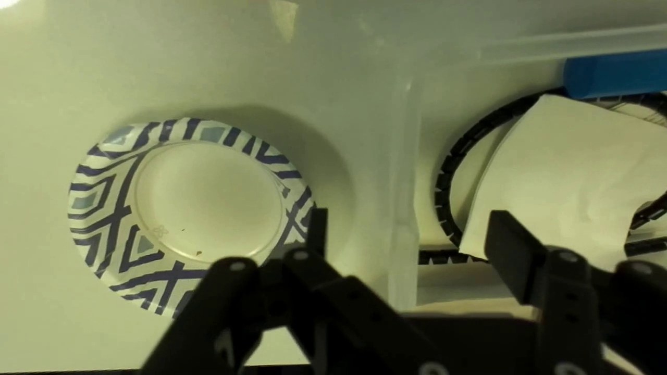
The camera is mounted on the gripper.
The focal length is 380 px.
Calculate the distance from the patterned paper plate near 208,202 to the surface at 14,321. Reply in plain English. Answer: The 3D distance between the patterned paper plate near 208,202 and the surface at 14,321 comes to 21 centimetres.
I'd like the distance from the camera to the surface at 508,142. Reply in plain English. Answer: The surface at 508,142 is at a depth of 25 centimetres.
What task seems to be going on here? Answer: Unclear; perhaps moving items between bin and table
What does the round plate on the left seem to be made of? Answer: Probably paper
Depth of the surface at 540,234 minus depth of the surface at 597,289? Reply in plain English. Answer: The range offset of the surface at 540,234 beyond the surface at 597,289 is 17 centimetres.
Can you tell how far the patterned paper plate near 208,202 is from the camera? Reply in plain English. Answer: The patterned paper plate near 208,202 is at a depth of 27 centimetres.
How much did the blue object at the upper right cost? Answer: Can't tell from the photo
